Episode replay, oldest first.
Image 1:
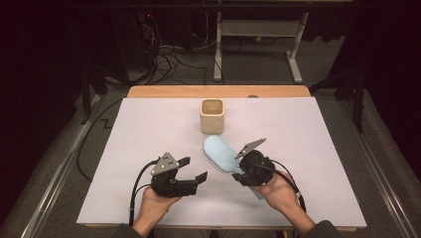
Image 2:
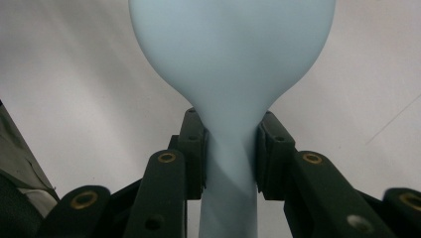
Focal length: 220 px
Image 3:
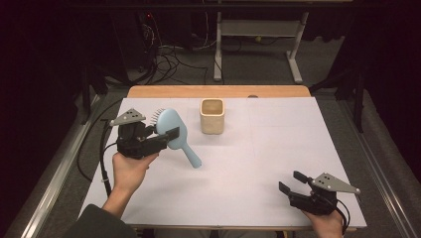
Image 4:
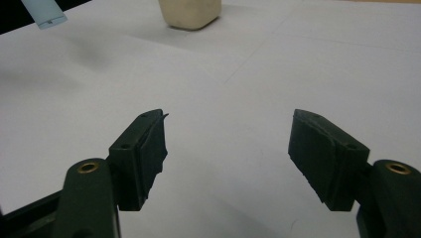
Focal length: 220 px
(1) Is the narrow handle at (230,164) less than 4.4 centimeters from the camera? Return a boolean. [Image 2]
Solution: false
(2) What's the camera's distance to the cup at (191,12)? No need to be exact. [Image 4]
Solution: 31 centimeters
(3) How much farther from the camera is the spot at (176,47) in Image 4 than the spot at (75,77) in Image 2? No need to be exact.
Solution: 12 centimeters
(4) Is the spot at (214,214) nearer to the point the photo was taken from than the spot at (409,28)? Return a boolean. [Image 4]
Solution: true
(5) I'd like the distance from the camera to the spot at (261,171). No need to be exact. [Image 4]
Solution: 15 centimeters
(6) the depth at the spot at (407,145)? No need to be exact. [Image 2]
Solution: 16 centimeters
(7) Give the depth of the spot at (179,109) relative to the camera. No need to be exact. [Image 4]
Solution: 21 centimeters
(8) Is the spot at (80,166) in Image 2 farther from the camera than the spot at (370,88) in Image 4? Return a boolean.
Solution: false
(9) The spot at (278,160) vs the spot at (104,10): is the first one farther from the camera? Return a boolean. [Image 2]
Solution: false
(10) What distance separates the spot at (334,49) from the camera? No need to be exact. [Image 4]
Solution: 25 centimeters
